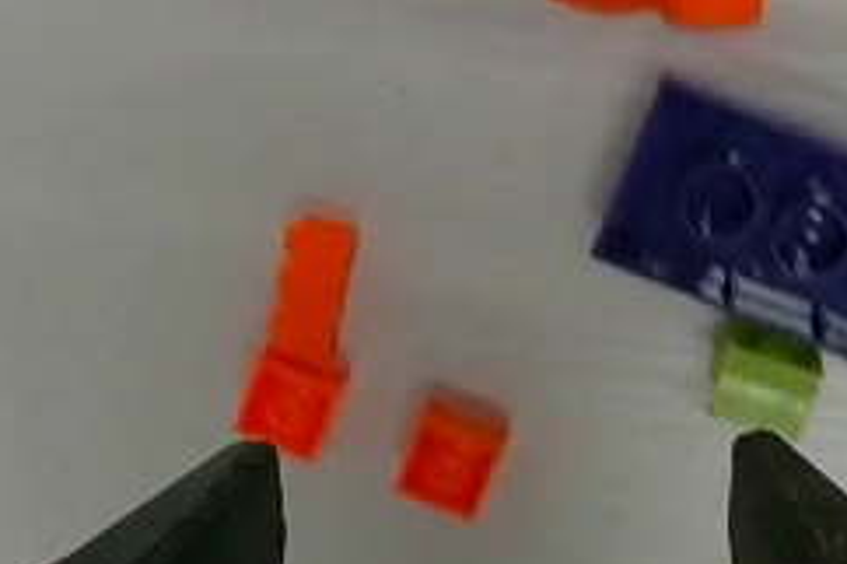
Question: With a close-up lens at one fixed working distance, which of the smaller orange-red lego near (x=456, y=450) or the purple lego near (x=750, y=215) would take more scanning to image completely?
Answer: the purple lego

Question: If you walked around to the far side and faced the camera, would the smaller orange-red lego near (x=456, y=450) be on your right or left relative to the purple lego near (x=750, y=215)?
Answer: right

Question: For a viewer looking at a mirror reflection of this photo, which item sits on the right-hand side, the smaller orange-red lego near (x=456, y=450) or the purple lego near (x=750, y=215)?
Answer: the smaller orange-red lego

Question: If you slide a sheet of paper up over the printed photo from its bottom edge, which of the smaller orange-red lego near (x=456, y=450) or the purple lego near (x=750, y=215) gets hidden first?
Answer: the smaller orange-red lego

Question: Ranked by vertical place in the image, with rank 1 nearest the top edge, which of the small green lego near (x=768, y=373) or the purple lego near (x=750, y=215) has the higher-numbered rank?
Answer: the small green lego

